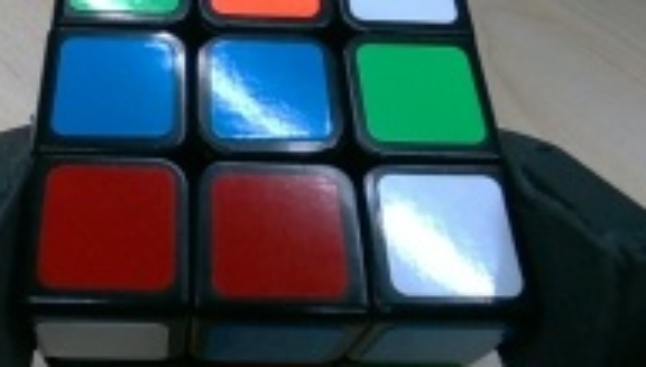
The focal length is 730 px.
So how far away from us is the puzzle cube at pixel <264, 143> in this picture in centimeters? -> 8.2
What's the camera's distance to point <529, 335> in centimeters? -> 8.4
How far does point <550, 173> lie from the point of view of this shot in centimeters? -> 8.6
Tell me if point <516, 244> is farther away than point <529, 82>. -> nope
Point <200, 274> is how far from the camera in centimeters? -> 7.4
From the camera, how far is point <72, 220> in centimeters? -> 7.4
